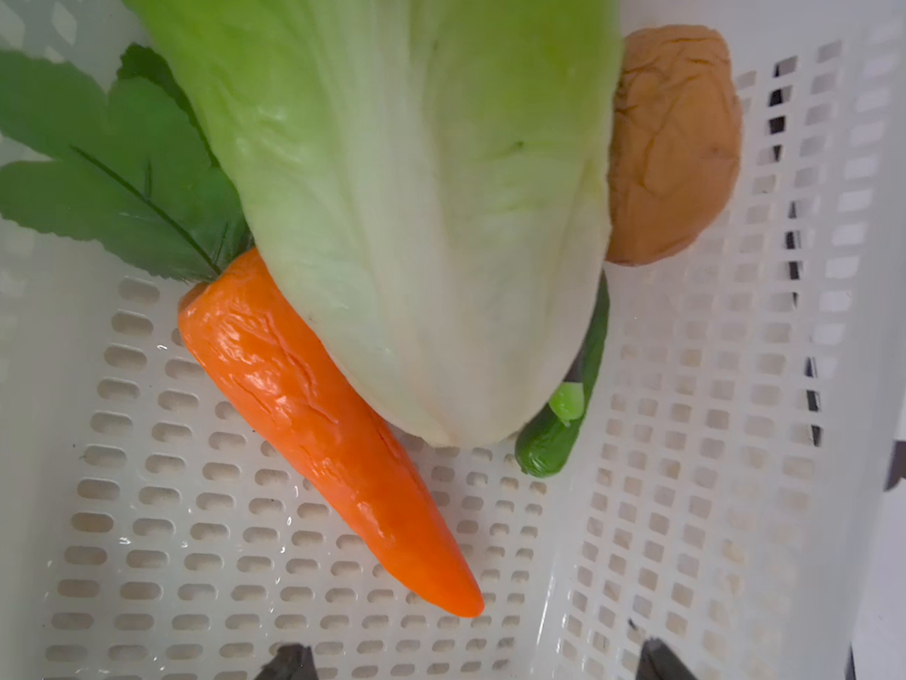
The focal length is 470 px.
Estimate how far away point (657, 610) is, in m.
0.184
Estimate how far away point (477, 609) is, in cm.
18.2
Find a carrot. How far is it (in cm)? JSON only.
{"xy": [252, 343], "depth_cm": 13.0}
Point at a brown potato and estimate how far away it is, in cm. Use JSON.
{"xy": [676, 121], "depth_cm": 16.0}
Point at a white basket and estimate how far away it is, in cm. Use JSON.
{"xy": [63, 552], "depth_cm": 14.6}
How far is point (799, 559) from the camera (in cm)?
15.2
